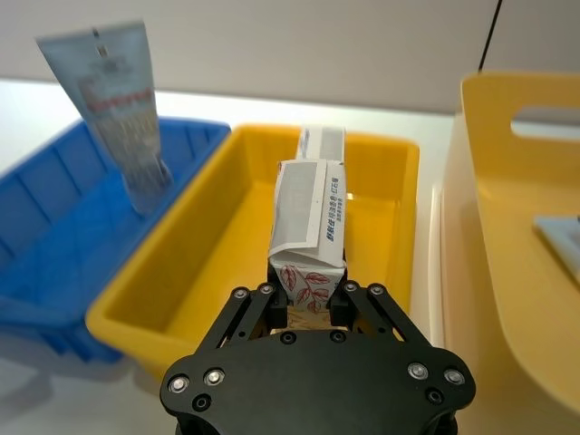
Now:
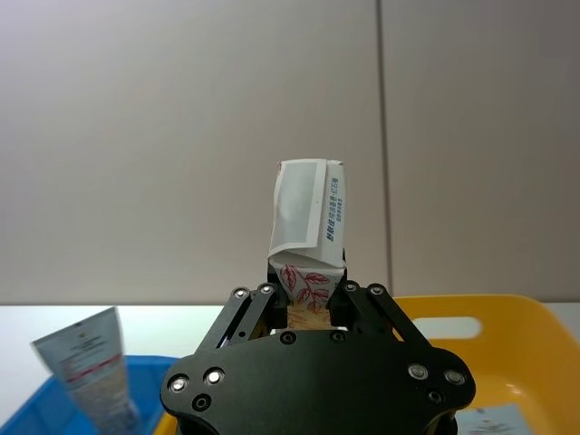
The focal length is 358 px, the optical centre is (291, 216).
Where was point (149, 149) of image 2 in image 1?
out of view
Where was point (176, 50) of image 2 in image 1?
out of view
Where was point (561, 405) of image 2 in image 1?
out of view
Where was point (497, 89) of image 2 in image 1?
out of view
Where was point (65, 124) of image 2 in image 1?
out of view
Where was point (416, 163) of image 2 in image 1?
out of view
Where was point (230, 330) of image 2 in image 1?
on the gripper
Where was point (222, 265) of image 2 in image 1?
[268, 45]
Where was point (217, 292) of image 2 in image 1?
[259, 82]
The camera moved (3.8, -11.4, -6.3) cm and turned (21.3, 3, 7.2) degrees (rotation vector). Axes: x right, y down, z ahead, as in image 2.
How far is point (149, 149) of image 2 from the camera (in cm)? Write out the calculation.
In image 1: out of view, so can't triangulate
Estimated depth ≈ 51.6 cm
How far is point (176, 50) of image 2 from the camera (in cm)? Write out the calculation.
In image 1: out of view, so can't triangulate
Estimated depth ≈ 46.5 cm
